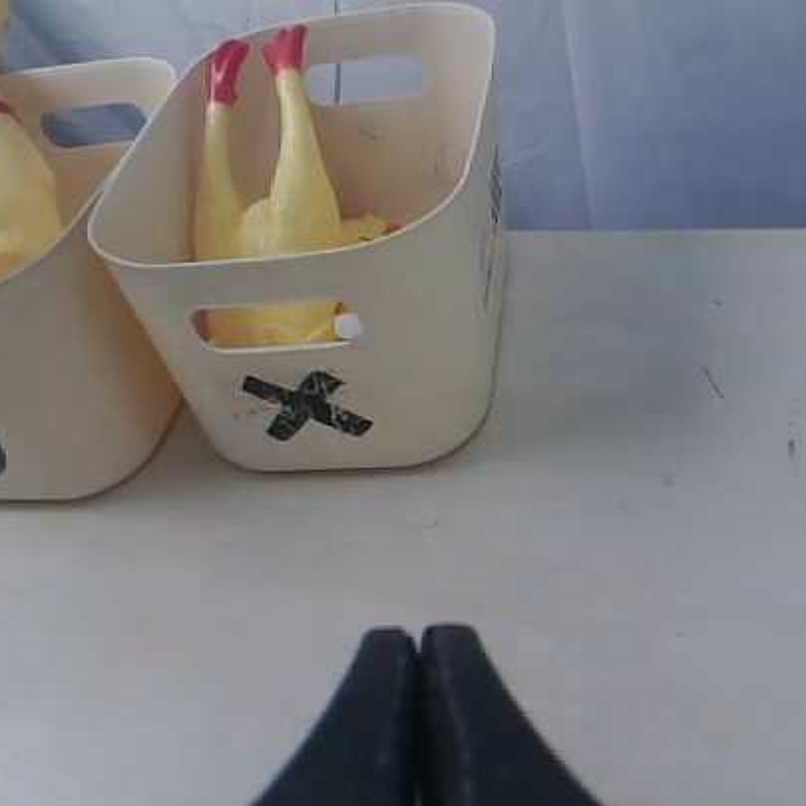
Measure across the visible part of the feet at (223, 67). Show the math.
Physical span ≈ 3.8 cm
Opposite edges: (214, 103), (231, 41)
Apparent span = √((231 - 214)² + (103 - 41)²) = 64 px
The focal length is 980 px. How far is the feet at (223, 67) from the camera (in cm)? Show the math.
Depth = focal length × physical span / apparent span = 980 × 3.8 / 64 = 58.2 cm
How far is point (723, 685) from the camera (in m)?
0.38
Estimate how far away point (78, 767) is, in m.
0.42
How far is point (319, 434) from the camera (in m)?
0.48
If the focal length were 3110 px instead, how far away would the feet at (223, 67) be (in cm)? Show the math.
Depth = focal length × physical span / apparent span = 3110 × 3.8 / 64 = 184.7 cm
